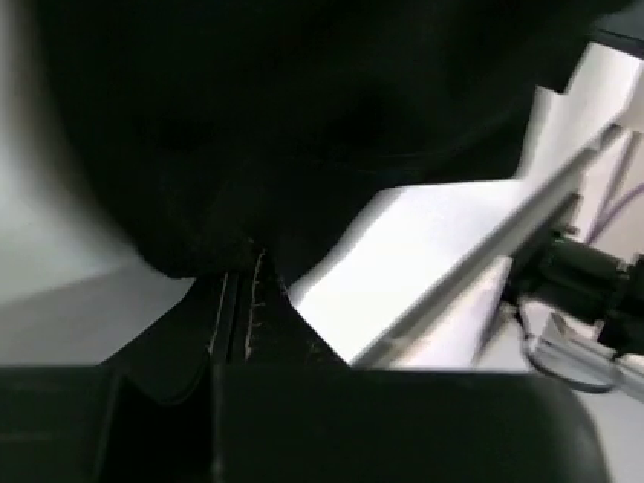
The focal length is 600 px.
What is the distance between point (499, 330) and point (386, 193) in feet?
1.25

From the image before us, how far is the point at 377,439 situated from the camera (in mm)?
33

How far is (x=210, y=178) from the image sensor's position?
13.9cm

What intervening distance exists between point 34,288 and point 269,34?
2.89 inches

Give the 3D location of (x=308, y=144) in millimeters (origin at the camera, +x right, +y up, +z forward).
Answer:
(-4, 27, 163)

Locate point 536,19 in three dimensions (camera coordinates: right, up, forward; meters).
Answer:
(0.067, 0.070, 0.191)

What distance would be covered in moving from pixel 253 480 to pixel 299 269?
0.530 ft

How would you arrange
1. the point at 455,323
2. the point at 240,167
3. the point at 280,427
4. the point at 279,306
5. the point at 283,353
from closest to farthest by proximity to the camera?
the point at 280,427 → the point at 283,353 → the point at 279,306 → the point at 240,167 → the point at 455,323

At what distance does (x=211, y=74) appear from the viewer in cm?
12.4

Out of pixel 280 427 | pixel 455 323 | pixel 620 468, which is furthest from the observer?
pixel 620 468

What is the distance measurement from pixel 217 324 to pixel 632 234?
0.81 m

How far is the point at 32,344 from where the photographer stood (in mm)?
118

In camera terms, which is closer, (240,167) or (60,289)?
(60,289)

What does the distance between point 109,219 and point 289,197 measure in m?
0.06

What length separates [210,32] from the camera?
118mm

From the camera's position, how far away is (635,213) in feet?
2.56

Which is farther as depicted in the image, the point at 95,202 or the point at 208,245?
the point at 208,245

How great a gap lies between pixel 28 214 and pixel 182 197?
37 mm

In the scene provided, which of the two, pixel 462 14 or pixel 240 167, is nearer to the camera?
pixel 240 167

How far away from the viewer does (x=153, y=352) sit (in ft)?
0.28

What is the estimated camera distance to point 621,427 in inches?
29.32

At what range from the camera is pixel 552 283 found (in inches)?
20.48

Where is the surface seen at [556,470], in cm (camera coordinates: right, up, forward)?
(1.2, -1.2, 3.3)
